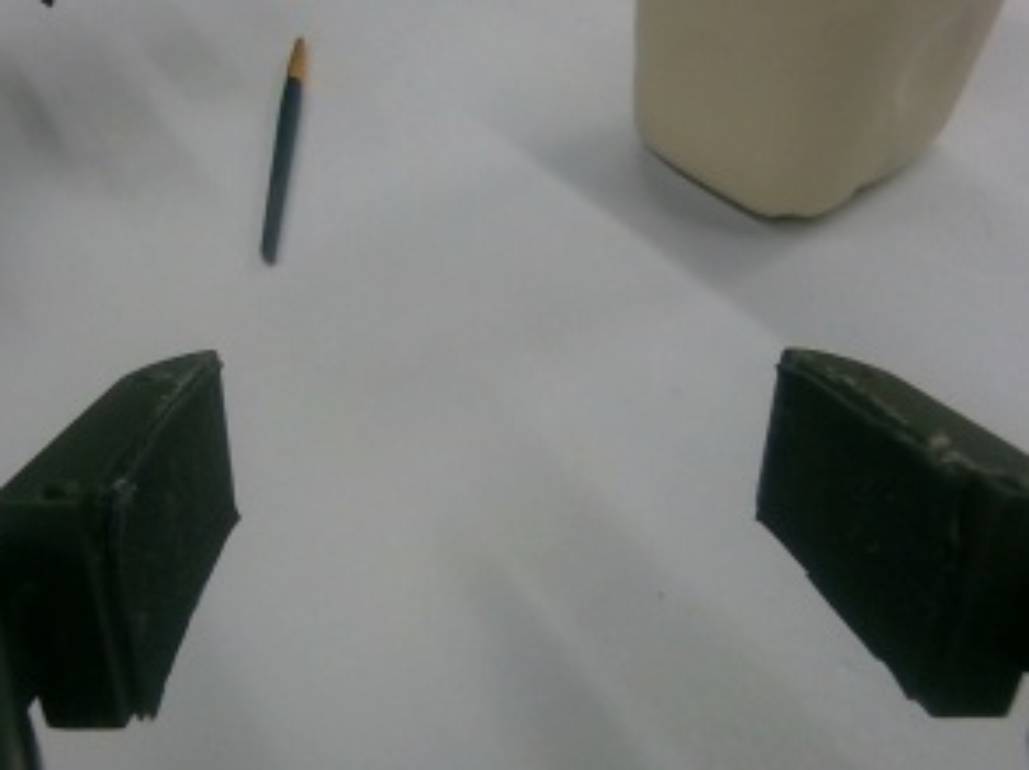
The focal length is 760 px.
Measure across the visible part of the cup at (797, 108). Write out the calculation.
True size ≈ 9.5 cm
Opposite edges: (635, 108), (953, 108)
Apparent size = 953 - 635 = 318 px
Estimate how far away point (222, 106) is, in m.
0.334
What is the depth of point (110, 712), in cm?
7.5
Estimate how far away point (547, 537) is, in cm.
18.9
